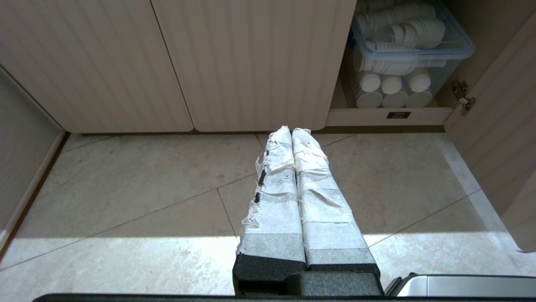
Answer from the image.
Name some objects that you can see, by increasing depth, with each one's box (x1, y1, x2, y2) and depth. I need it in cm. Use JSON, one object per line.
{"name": "beige cabinet", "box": [0, 0, 193, 133], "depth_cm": 68.0}
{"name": "beige cabinet", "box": [152, 0, 356, 131], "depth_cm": 68.5}
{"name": "beige cabinet", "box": [326, 0, 536, 252], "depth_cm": 71.7}
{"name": "clear plastic storage box", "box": [340, 0, 475, 108], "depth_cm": 72.2}
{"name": "white paper cup", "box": [391, 25, 404, 43], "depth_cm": 79.3}
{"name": "white paper cup", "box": [352, 47, 365, 72], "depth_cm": 80.1}
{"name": "white paper cup", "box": [407, 68, 431, 92], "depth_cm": 81.3}
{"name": "white paper cup", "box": [358, 72, 381, 92], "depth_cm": 81.8}
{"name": "white paper cup", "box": [381, 76, 402, 94], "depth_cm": 82.7}
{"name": "white paper cup", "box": [416, 18, 446, 49], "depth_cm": 82.9}
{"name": "white paper cup", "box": [382, 89, 408, 108], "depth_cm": 87.5}
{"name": "white paper cup", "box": [356, 91, 383, 109], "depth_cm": 87.7}
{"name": "white paper cup", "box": [405, 90, 433, 108], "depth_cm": 87.8}

